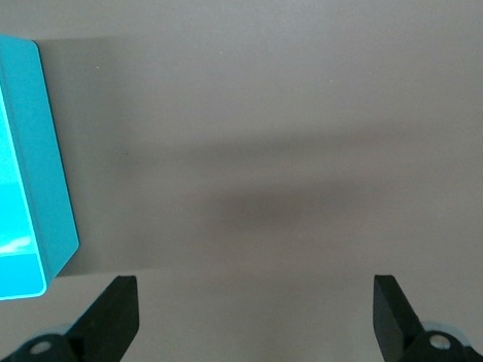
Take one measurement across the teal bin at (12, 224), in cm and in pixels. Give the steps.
True size ≈ 31.9 cm
Opposite edges: (13, 37), (13, 297)
Apparent size = 297 - 37 = 260 px
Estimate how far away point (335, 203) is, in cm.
56.8
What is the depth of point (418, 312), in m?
0.603
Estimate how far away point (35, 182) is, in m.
0.486
